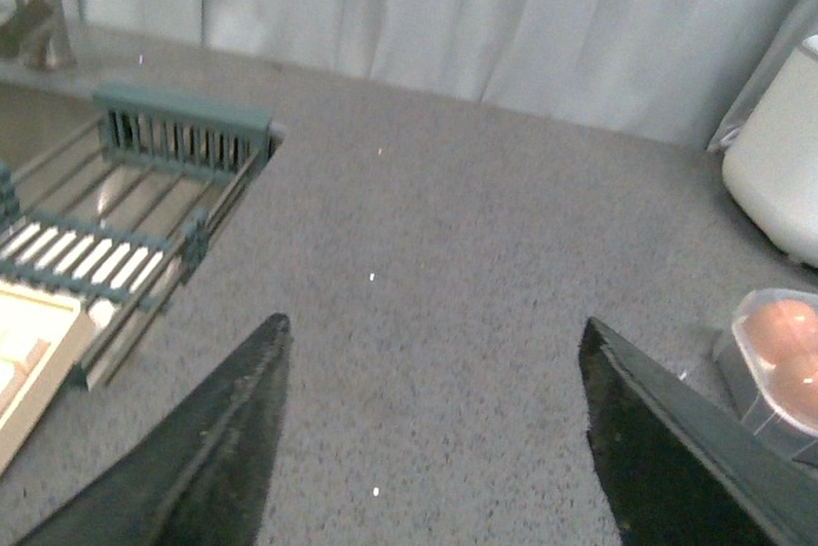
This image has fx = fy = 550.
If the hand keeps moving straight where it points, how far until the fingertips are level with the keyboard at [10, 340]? Approximately 4.9 in.
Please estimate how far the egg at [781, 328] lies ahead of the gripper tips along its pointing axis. Approximately 7.3 in.
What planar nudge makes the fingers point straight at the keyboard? 7.4 in left, 4.4 in down.
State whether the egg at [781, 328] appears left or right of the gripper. Right.
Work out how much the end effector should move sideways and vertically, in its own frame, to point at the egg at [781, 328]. 9.6 in right, 6.1 in down.
